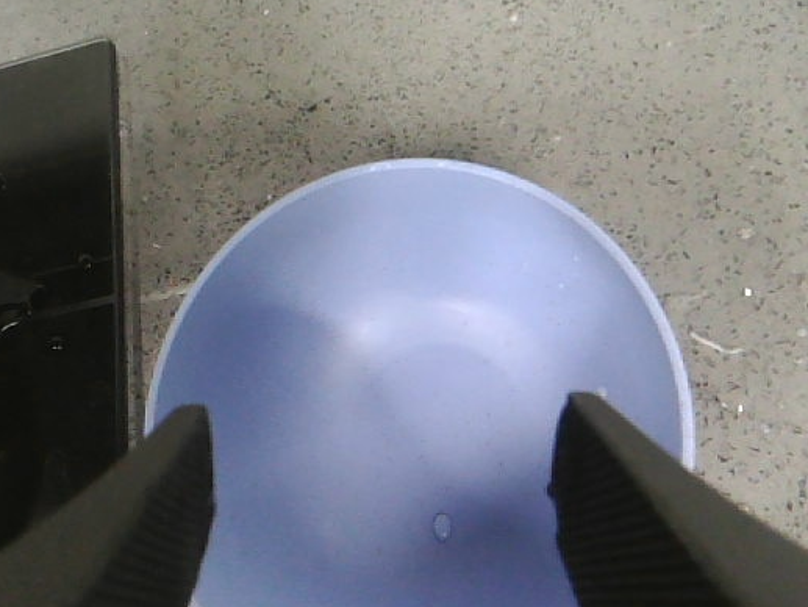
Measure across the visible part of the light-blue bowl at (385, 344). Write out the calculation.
Actual span ≈ 15.1 cm
Edges: (150, 398), (690, 398)
Span in pixels = 690 - 150 = 540 px
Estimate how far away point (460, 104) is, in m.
0.32
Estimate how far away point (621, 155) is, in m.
0.29
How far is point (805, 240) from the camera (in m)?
0.27
